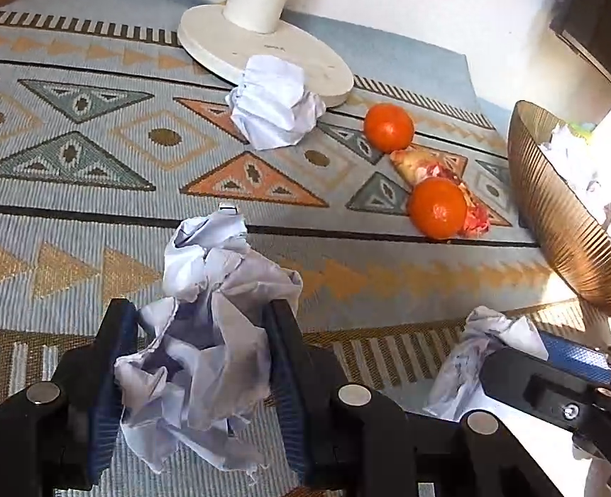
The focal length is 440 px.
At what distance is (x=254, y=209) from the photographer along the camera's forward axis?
0.222m

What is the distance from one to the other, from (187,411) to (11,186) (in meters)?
0.138

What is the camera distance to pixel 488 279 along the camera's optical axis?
0.283 m

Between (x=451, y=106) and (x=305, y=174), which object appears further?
(x=451, y=106)

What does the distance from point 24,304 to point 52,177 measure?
0.071 metres

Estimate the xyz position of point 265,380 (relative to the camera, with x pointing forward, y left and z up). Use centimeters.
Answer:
(10.8, 0.9, -3.4)

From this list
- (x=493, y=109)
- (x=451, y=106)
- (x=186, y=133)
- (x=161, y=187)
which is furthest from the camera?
(x=493, y=109)

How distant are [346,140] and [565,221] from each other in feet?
0.597

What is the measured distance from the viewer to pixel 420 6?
467 millimetres

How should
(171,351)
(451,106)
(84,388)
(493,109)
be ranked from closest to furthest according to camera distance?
(84,388)
(171,351)
(451,106)
(493,109)

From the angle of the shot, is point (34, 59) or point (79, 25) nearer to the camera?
point (34, 59)

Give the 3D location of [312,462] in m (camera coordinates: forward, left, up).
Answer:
(0.071, -0.003, -0.038)

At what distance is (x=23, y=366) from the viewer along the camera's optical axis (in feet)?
0.393

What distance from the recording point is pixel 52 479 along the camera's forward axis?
59 millimetres

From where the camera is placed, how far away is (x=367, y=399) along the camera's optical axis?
84mm

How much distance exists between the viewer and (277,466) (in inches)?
5.62

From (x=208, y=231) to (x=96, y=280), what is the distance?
60 mm

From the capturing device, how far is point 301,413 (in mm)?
81

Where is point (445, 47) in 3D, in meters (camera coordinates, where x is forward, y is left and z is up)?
(0.526, -0.203, 0.258)

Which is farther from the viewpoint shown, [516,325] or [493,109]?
[493,109]

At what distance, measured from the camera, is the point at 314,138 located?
0.297 meters

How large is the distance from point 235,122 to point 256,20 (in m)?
0.153

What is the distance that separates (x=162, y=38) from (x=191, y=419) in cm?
31.0
